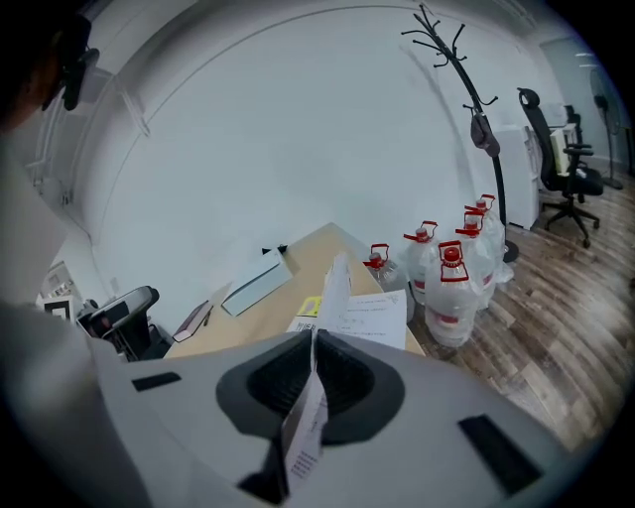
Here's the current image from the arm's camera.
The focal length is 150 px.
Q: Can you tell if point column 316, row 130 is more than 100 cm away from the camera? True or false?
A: False
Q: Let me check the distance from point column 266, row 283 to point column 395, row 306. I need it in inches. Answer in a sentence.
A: Measured point to point, point column 266, row 283 and point column 395, row 306 are 14.2 in apart.
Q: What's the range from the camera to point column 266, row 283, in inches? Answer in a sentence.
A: Point column 266, row 283 is at a depth of 17.1 in.
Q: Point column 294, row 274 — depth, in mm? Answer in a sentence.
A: Relative to the camera, point column 294, row 274 sits at a depth of 475 mm.
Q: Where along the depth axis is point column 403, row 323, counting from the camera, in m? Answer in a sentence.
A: In this image, the depth of point column 403, row 323 is roughly 0.158 m.
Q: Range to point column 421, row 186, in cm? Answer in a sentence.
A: The z-distance from the camera to point column 421, row 186 is 73.3 cm.
